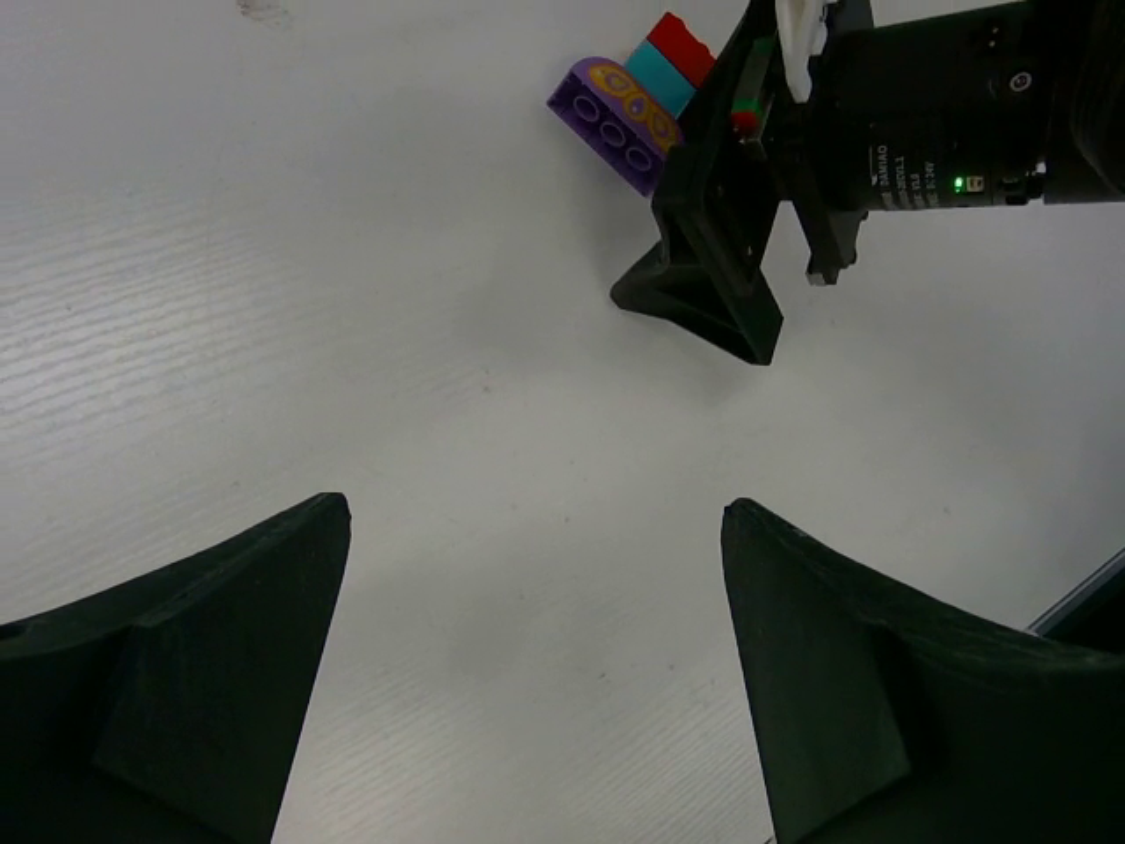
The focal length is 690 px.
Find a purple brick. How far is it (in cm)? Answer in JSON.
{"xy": [600, 101], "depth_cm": 29.4}
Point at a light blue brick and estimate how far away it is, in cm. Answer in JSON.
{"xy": [645, 65], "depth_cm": 29.7}
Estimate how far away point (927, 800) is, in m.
0.068
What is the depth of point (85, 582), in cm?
24.0
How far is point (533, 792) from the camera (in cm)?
29.6
